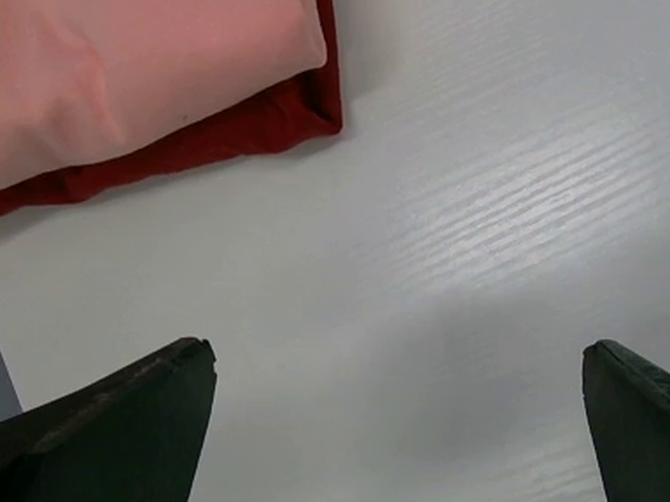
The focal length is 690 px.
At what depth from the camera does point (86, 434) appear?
0.100 m

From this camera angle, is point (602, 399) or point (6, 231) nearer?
point (602, 399)

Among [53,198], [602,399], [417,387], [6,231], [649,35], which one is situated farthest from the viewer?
[6,231]

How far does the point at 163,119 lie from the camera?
230 mm

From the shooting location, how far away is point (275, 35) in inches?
7.90

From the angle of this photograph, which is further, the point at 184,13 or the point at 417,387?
the point at 417,387

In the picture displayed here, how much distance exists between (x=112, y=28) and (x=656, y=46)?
168 mm

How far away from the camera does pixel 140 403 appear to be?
0.118 meters

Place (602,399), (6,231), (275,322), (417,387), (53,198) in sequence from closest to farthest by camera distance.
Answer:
(602,399), (417,387), (275,322), (53,198), (6,231)

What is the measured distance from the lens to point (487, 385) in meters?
0.229

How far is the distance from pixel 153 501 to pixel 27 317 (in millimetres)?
216

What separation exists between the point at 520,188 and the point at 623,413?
4.80 inches

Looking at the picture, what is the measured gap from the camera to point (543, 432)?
0.727 ft

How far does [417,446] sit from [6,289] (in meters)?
0.195

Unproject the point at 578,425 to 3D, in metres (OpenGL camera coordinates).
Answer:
(0.080, -0.058, -0.217)

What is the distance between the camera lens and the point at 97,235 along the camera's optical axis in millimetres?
295

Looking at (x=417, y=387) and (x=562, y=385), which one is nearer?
(x=562, y=385)

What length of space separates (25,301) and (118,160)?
9.1 cm

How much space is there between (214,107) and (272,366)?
9.8 cm

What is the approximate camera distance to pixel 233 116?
0.238 m

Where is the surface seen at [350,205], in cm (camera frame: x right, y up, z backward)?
(0.6, 1.6, -24.8)

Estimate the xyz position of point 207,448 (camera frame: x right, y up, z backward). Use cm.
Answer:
(-5.0, -7.9, -27.7)

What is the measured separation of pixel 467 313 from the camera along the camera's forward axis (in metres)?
0.232
